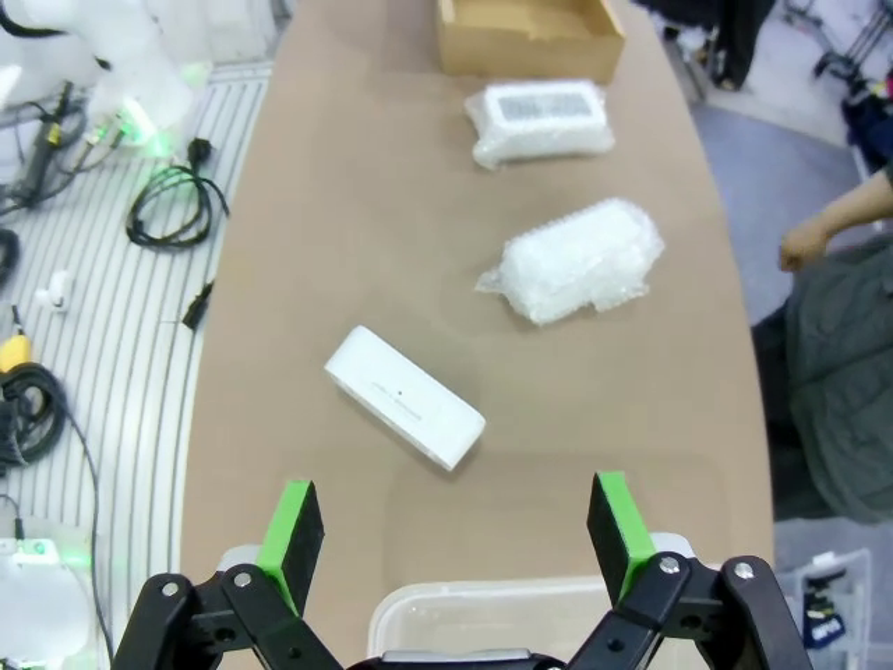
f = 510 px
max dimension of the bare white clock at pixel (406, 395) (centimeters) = 13.2
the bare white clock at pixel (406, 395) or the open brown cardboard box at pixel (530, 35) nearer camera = bare white clock
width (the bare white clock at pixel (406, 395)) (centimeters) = 5.1
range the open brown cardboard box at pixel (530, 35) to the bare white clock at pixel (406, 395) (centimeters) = 48.2
